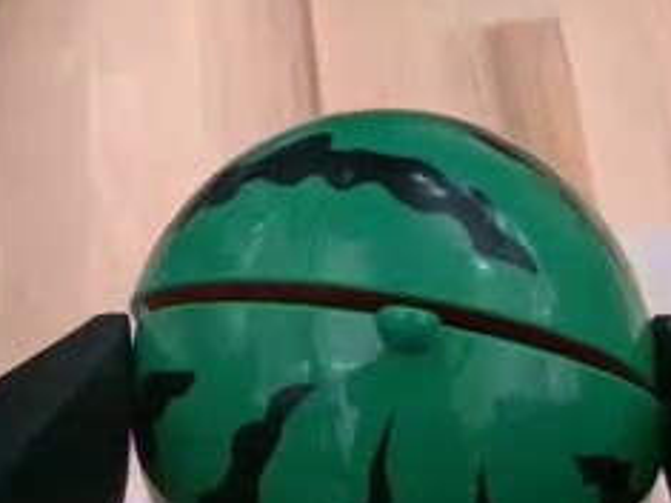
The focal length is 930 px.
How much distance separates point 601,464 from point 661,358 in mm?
21

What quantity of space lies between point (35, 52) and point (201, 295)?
321 millimetres

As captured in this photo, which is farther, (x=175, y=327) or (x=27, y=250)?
(x=27, y=250)

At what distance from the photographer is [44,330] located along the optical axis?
0.344 metres

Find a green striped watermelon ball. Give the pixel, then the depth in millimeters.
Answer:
(392, 384), 83 millimeters

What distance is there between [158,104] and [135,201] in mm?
41

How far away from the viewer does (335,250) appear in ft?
0.287

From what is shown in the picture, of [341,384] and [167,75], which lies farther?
[167,75]

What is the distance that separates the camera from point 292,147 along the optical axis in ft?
0.322

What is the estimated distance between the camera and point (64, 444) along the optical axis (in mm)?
77

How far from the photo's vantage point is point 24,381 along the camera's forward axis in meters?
0.084

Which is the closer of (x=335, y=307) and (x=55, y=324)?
(x=335, y=307)

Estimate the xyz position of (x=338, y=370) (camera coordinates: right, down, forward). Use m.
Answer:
(0.000, 0.011, 0.084)

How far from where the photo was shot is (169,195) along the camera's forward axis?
351 millimetres

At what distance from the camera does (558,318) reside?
8.7cm

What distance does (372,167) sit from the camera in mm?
92

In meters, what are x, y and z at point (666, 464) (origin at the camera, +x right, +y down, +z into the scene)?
(0.036, 0.023, 0.103)

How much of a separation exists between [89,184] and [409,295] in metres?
0.293
